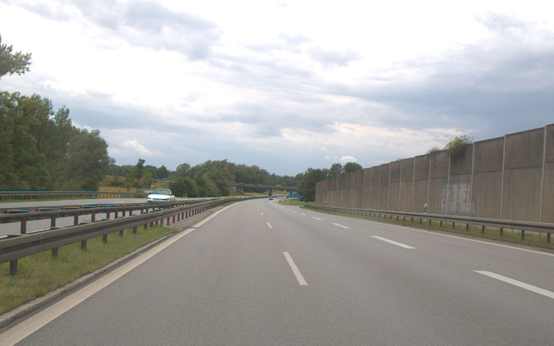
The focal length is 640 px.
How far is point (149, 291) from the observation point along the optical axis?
9.99 metres

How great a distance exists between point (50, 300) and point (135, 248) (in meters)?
7.50

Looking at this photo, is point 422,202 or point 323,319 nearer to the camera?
point 323,319

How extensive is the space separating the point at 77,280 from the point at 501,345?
266 inches

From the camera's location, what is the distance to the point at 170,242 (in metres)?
19.3

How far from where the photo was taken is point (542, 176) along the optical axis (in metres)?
24.8

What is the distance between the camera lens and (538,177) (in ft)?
83.1

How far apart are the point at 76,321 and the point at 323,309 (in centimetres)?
320

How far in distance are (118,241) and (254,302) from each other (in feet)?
26.5

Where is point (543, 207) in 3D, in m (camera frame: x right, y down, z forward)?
(10.37, 1.27, 24.67)

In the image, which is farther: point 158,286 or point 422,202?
point 422,202

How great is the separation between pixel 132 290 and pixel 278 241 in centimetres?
1089

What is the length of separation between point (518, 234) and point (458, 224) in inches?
336

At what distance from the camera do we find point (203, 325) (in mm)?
7507

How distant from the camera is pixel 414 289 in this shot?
10549mm

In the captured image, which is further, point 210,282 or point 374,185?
point 374,185

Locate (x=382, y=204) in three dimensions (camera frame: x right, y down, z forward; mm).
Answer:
(9133, 2580, 55054)

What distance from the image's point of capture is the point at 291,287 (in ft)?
34.7

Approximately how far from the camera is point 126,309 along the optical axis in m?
8.42

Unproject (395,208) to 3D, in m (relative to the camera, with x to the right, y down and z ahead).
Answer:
(9.34, 2.67, 49.90)

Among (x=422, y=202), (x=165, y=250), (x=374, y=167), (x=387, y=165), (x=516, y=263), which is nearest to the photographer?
(x=516, y=263)

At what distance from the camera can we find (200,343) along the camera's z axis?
21.8 ft

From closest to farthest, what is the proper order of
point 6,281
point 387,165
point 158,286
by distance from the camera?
point 6,281, point 158,286, point 387,165
